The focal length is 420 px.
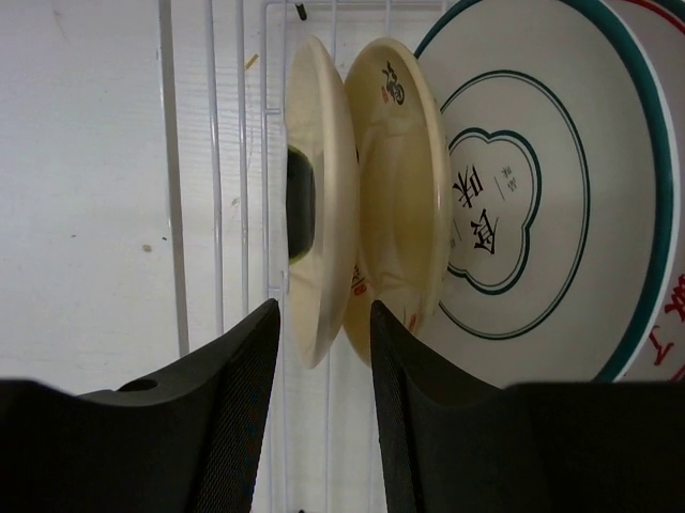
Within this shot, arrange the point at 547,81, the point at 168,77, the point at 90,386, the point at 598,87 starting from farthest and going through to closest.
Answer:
1. the point at 90,386
2. the point at 168,77
3. the point at 547,81
4. the point at 598,87

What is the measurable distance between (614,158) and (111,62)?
296 mm

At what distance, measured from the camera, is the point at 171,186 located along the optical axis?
28.7 cm

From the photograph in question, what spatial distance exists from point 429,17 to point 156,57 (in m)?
0.176

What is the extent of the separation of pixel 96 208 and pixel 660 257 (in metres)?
0.320

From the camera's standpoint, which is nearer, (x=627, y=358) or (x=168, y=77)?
(x=627, y=358)

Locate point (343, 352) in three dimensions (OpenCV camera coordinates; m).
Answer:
(0.000, 0.064, 0.301)

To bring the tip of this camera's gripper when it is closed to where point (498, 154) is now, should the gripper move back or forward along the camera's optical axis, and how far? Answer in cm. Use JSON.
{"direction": "forward", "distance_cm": 2.4}

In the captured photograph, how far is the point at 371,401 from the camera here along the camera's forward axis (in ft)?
1.004

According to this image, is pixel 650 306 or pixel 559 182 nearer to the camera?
pixel 650 306

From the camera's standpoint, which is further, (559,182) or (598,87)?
(559,182)

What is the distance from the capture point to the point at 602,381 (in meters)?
0.120

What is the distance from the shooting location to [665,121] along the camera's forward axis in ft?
0.333

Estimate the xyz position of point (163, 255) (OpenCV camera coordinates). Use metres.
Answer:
(-0.128, -0.005, 0.298)

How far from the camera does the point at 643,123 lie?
4.24 inches

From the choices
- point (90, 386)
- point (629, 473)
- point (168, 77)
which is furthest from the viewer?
point (90, 386)

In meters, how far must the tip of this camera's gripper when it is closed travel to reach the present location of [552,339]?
0.083

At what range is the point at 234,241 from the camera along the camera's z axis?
29.1cm

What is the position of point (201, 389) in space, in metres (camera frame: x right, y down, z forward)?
(-0.024, 0.022, 0.072)

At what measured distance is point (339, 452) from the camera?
1.041ft

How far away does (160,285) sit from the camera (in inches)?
11.91

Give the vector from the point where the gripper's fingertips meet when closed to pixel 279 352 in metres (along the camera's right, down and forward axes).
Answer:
(-0.039, 0.048, 0.156)

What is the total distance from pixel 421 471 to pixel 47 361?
0.357 m

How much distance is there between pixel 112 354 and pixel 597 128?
0.335 meters

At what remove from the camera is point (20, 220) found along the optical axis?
0.302 metres

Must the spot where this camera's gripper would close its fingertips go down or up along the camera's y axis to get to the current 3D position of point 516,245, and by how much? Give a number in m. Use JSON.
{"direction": "up", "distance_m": 0.024}

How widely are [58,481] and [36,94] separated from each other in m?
0.333
